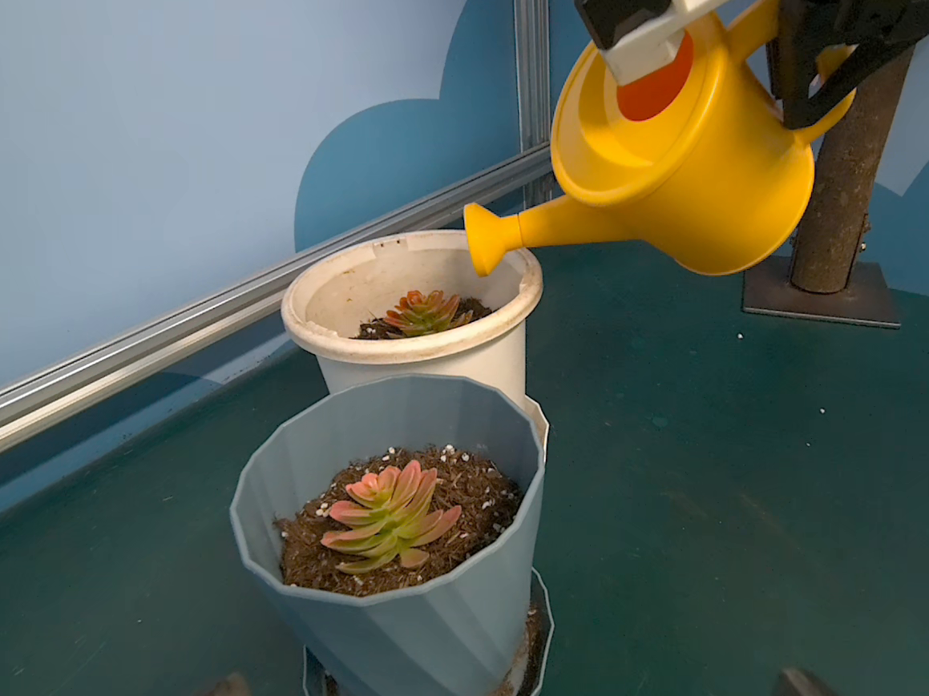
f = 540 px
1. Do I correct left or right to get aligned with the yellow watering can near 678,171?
right
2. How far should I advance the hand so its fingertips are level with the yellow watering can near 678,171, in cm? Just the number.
17.8
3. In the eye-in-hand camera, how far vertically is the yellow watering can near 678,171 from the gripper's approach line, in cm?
up: 5.7
